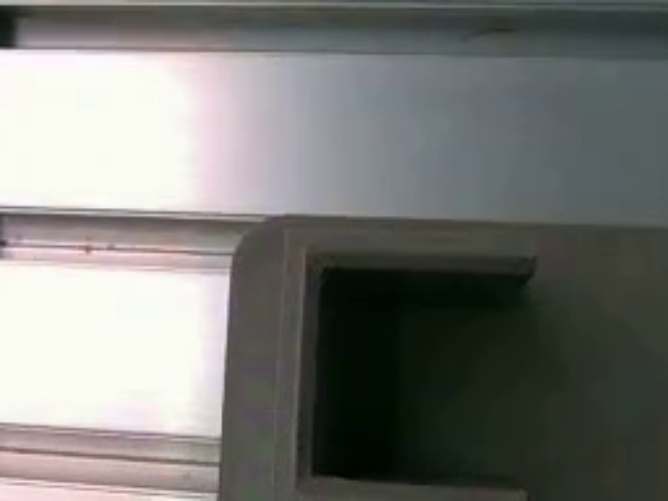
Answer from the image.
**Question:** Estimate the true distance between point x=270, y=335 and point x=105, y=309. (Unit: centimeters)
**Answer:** 3.0 cm

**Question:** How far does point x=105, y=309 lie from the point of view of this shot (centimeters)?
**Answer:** 18.0 cm

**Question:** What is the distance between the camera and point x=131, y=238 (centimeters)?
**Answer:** 18.5 cm

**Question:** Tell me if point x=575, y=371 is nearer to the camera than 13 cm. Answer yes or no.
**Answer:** no

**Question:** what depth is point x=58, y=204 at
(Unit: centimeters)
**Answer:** 18.4 cm

